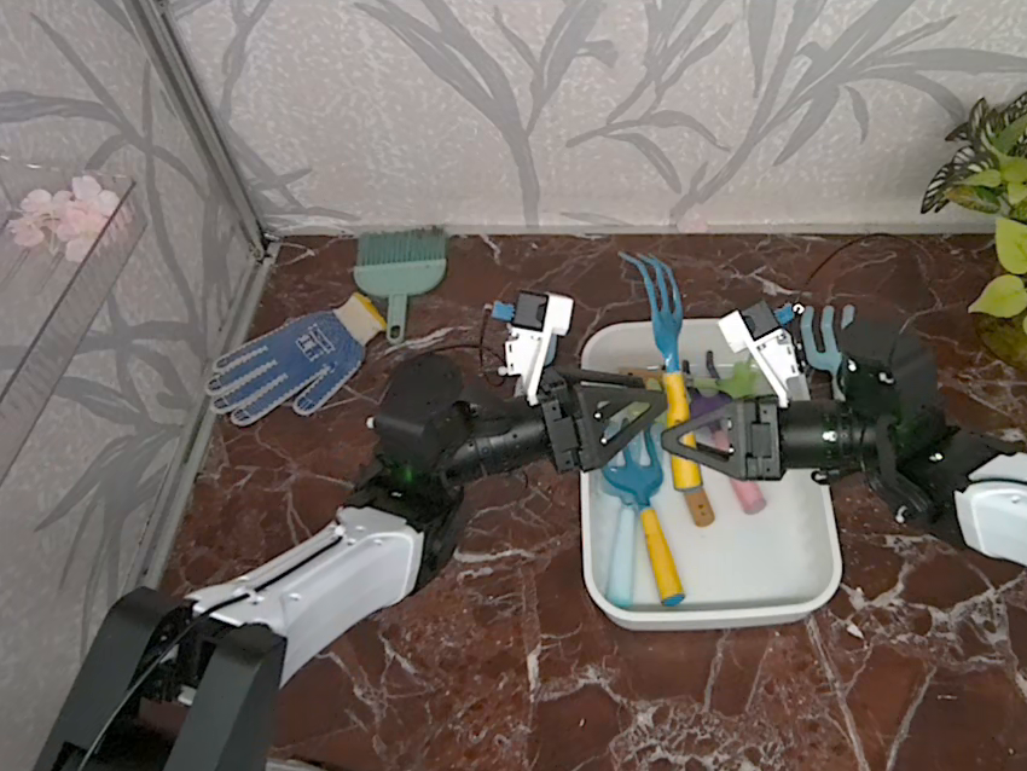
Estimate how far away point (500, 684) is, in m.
0.85
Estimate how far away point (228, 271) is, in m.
1.21
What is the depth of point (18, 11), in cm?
81.4
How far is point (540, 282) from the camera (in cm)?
117.6
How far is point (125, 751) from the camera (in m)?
0.45
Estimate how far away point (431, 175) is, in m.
1.21
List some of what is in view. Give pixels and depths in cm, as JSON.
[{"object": "blue dotted work glove", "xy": [318, 352], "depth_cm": 109.9}, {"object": "pink artificial flowers", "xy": [83, 219], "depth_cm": 76.9}]
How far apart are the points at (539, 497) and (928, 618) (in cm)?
42.1
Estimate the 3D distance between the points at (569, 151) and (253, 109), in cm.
39.9
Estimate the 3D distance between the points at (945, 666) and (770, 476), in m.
0.34
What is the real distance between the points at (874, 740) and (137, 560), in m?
0.80
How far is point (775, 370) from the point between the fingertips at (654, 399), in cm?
10.6
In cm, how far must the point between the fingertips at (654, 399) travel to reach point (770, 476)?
12.4
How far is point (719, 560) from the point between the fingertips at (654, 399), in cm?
25.8
